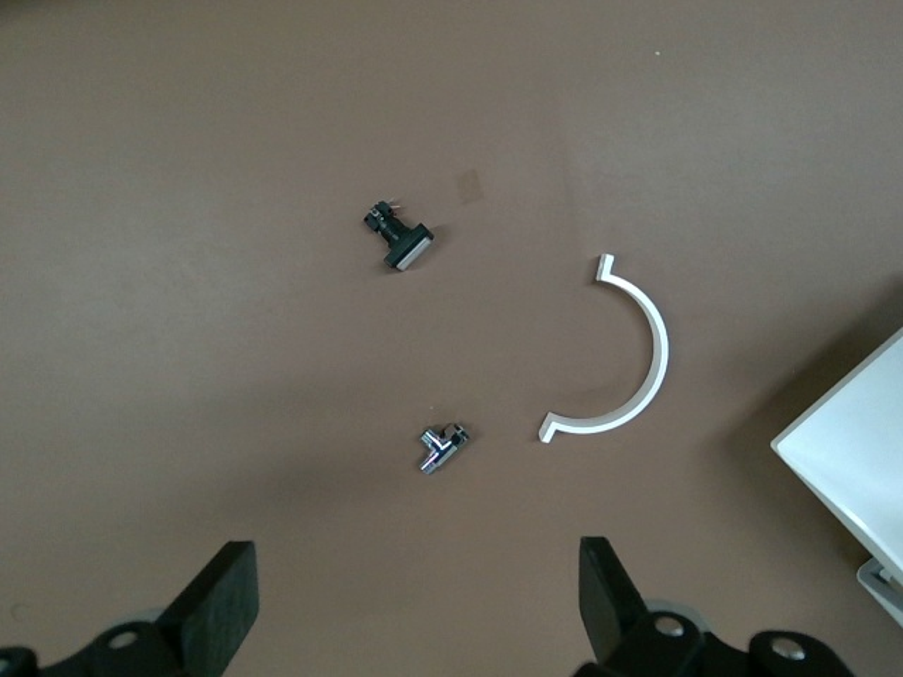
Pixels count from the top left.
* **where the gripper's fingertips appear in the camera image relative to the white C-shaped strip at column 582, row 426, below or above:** below
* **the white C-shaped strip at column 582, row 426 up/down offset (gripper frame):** down by 54 millimeters
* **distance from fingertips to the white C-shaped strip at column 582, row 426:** 410 millimeters
